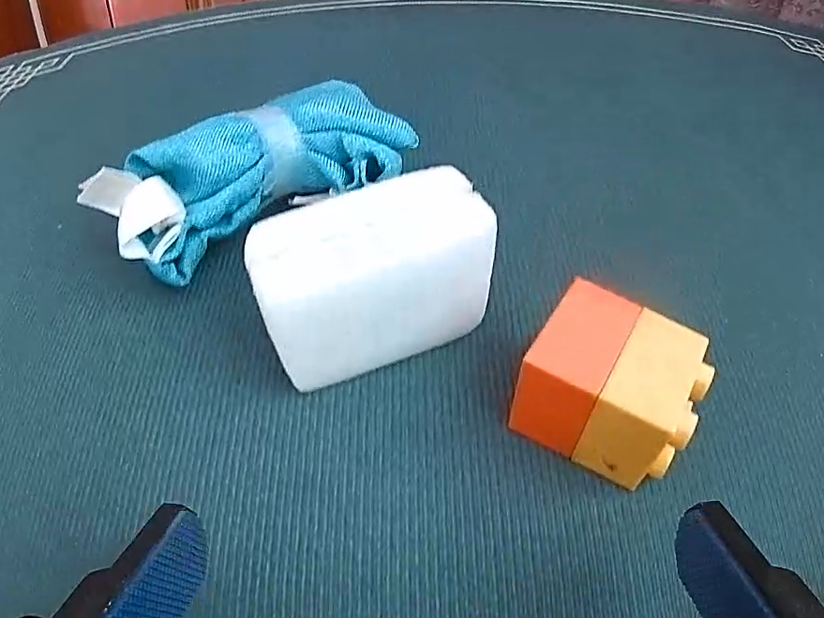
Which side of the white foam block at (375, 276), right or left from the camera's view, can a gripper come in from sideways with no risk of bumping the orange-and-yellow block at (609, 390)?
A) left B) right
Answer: A
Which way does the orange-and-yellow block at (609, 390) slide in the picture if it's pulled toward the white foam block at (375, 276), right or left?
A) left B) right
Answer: A
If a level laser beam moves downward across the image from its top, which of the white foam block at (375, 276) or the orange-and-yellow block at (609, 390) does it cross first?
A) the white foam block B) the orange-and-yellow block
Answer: A
